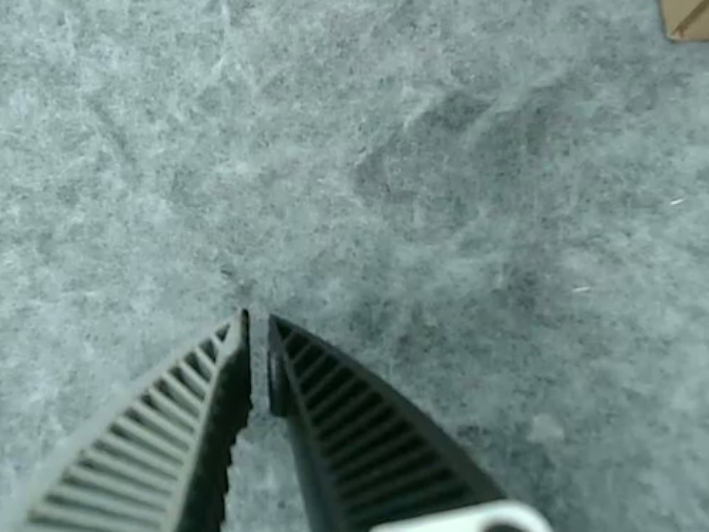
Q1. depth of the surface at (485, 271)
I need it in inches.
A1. Around 5.9 inches

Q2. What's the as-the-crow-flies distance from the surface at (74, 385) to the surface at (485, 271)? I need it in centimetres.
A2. Around 9.8 centimetres

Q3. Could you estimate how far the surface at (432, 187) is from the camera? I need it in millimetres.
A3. Around 154 millimetres

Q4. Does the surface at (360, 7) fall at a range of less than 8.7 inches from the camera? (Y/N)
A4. Y

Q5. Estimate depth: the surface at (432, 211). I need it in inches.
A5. Around 6.0 inches

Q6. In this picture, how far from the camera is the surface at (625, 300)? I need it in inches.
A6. Around 5.9 inches

